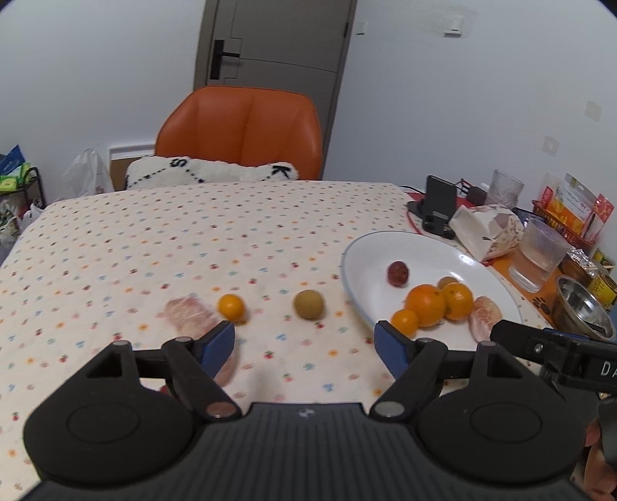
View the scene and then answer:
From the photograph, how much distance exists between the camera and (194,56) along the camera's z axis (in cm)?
117.8

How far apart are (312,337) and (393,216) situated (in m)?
0.311

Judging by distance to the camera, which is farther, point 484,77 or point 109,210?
point 484,77

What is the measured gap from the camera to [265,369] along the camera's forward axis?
0.204 meters

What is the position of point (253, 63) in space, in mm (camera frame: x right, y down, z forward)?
(-298, -1085, 1315)

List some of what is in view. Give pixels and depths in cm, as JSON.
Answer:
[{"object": "brown-green longan", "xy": [309, 305], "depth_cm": 24.5}, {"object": "dotted tablecloth", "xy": [154, 239], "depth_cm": 31.3}, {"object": "dark red jujube", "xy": [398, 273], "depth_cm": 29.5}, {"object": "pink pomelo segment", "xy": [484, 318], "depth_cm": 24.5}, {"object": "small kumquat", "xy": [231, 307], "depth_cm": 22.6}, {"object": "plate", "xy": [432, 247], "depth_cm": 33.5}]

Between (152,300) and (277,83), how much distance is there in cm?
159.9

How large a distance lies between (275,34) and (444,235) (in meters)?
1.514

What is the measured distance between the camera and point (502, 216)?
388mm

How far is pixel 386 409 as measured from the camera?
0.198ft

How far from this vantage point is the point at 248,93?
29.01 inches

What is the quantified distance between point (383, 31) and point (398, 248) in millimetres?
1454

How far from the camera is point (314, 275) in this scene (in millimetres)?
307

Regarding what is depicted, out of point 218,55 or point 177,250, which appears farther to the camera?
point 218,55

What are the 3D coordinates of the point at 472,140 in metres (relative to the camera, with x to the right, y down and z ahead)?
(0.604, -0.429, 0.858)

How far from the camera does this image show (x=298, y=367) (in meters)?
0.210

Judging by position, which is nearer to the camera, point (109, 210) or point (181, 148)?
point (109, 210)

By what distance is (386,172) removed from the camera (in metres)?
1.339
